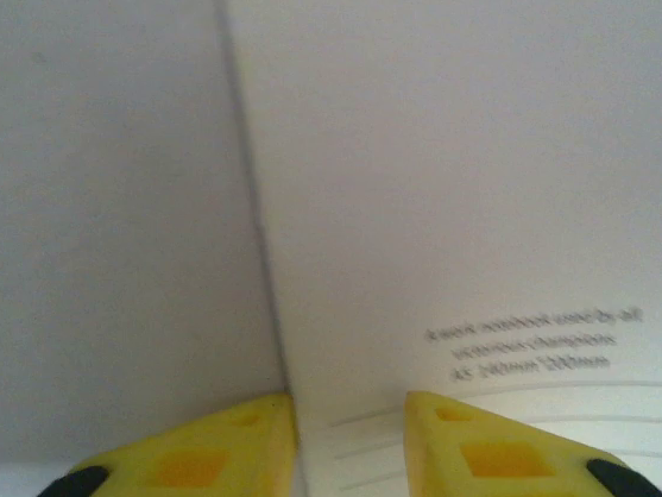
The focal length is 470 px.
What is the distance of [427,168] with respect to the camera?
88mm

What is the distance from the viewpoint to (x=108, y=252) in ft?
0.25

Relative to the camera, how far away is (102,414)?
8.2cm

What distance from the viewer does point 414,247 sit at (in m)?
0.09

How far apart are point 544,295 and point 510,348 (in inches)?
0.57

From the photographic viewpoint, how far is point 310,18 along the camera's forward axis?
0.07 m

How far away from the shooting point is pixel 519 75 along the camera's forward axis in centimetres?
8.8

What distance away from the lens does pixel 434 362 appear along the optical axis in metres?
0.10

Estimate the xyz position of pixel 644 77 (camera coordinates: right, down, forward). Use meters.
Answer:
(0.066, -0.036, 0.096)

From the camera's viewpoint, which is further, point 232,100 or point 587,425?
point 587,425

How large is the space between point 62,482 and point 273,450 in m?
0.03

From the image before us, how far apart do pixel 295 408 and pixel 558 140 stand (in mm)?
76

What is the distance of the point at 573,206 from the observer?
100 mm

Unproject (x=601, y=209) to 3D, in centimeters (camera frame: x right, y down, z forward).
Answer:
(6.0, -0.9, 10.2)

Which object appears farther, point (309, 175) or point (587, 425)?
point (587, 425)

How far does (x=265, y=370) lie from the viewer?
0.09m

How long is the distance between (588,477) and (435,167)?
0.06 m

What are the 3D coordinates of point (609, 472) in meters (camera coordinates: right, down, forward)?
(0.037, 0.029, 0.061)

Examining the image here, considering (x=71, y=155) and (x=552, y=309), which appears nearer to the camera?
(x=71, y=155)

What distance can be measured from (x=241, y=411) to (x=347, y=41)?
2.58 inches

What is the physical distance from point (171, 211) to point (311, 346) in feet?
0.12
